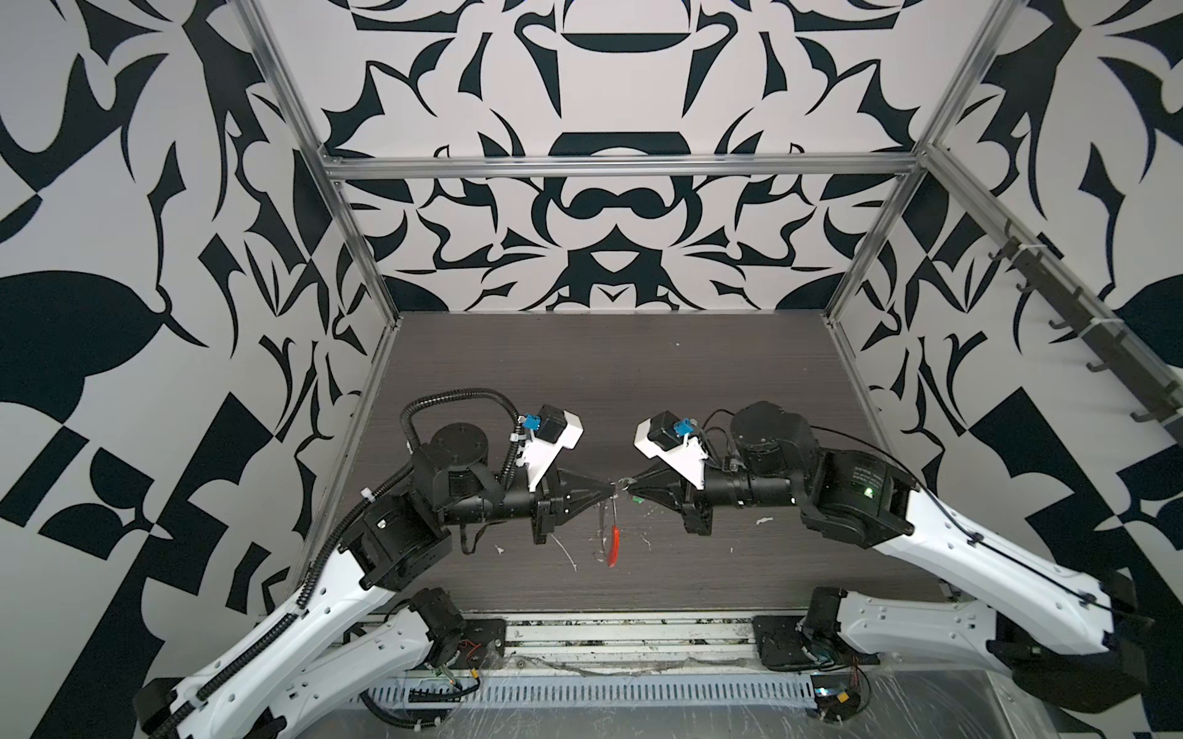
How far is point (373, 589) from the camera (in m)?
0.44
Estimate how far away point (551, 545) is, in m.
0.86
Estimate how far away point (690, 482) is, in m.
0.51
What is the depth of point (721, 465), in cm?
51.5
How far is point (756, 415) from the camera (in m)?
0.46
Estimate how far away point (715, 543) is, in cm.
85.9
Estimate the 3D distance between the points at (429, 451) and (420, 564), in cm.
11.7
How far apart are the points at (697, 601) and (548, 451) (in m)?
0.48
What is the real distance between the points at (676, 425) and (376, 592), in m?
0.34
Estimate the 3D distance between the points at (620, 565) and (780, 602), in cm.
27.7
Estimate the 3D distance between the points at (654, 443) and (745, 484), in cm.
10.7
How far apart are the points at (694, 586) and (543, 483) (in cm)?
45.4
